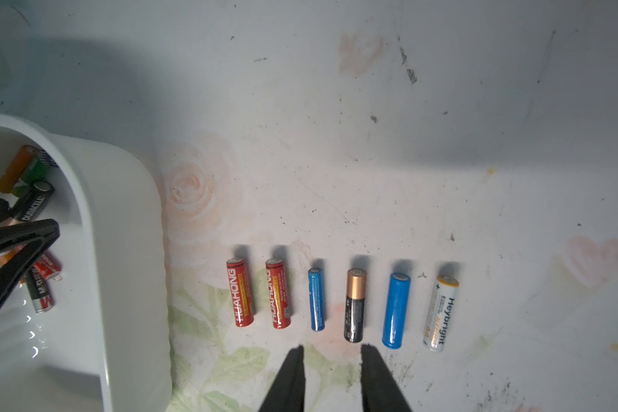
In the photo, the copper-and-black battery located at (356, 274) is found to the right of the gripper.
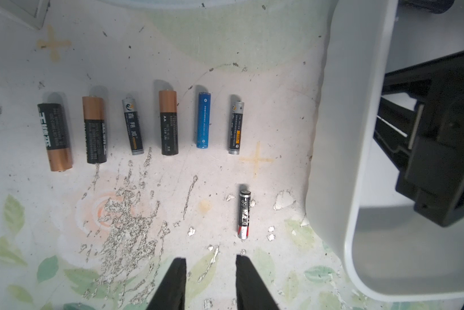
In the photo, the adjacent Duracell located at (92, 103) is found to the left of the gripper.
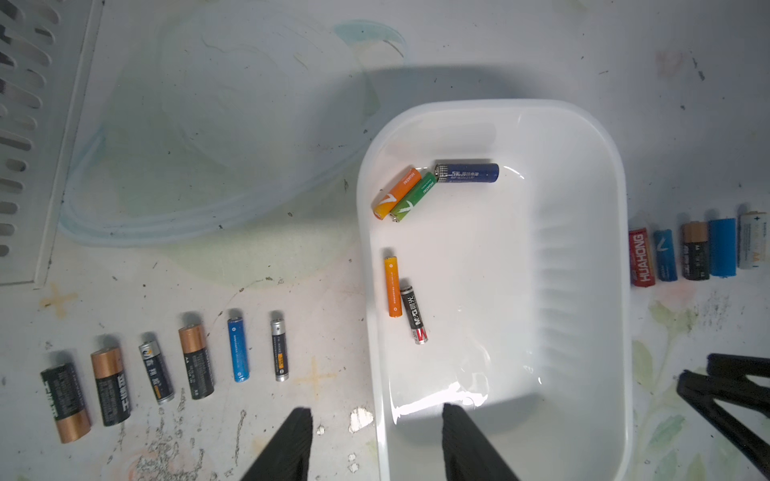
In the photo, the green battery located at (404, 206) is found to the right of the gripper.
